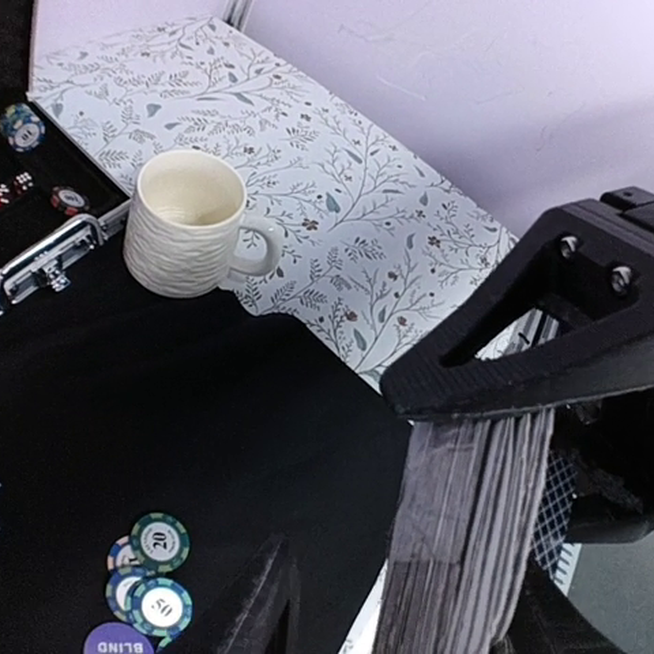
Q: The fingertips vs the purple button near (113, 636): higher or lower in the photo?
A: higher
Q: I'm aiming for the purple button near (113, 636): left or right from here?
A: left
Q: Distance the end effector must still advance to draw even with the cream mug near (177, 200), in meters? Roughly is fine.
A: approx. 0.32m
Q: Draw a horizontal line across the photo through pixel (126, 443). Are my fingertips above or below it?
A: below
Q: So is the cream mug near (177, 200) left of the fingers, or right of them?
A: left
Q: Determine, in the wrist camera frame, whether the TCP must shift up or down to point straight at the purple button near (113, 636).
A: down
